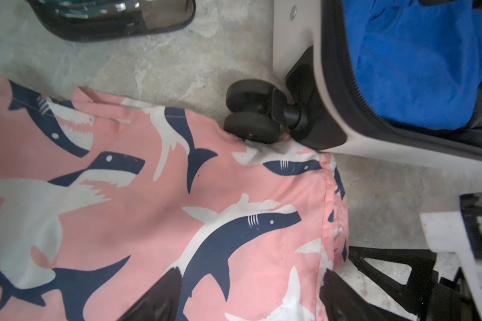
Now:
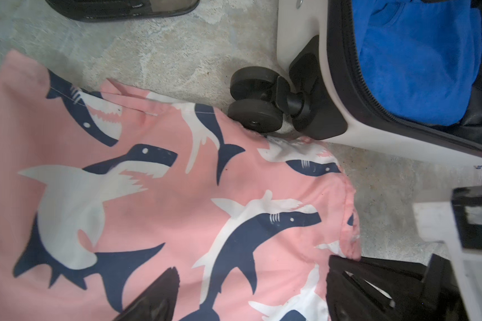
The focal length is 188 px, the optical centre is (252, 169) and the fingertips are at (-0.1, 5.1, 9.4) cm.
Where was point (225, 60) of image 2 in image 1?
[221, 72]
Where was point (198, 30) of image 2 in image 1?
[194, 44]
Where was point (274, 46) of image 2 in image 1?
[270, 57]
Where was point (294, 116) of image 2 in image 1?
[292, 127]
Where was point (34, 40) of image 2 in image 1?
[30, 62]
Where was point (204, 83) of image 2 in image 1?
[200, 97]
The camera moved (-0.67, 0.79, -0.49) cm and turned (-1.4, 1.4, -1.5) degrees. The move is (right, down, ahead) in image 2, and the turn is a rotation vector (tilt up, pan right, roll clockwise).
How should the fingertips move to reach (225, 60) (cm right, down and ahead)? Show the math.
Match in image 1: (221, 72)
Lens distortion: small
Corrected for the turn = (221, 72) rotated by (1.4, -1.4, 1.5) degrees = (218, 65)
Parallax in x = 218 - 225 = -7 px, too small to triangulate
Estimated depth: about 21.6 cm
Right of the camera: about -3.1 cm
Down from the camera: about -11.8 cm
From the fingertips = (right, down, depth) - fingertips = (-3.1, -11.8, 21.6) - (-0.1, 5.1, 9.4) = (-3.0, -16.9, 12.2) cm
Between the fingers? no
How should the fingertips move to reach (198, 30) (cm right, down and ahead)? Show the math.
Match in image 1: (194, 44)
Lens distortion: small
Corrected for the turn = (194, 44) rotated by (1.4, -1.4, 1.5) degrees = (191, 35)
Parallax in x = 191 - 198 = -7 px, too small to triangulate
Estimated depth: about 20.9 cm
Right of the camera: about -6.0 cm
Down from the camera: about -14.5 cm
From the fingertips = (right, down, depth) - fingertips = (-6.0, -14.5, 20.9) - (-0.1, 5.1, 9.4) = (-5.9, -19.6, 11.5) cm
Between the fingers? no
